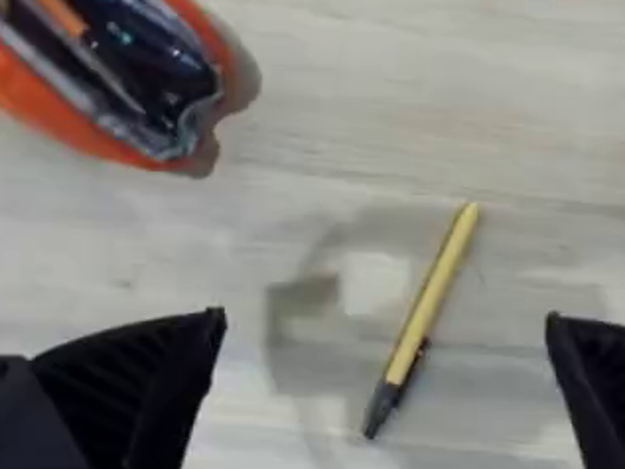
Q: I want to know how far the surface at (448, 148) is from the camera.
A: Approx. 0.412 m.
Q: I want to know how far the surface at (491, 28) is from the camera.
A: Approx. 0.412 m.
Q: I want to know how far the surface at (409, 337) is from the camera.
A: Approx. 0.404 m.
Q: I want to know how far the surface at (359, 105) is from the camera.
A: Approx. 0.414 m.
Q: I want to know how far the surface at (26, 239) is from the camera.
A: Approx. 0.421 m.
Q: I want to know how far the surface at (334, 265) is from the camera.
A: Approx. 0.414 m.
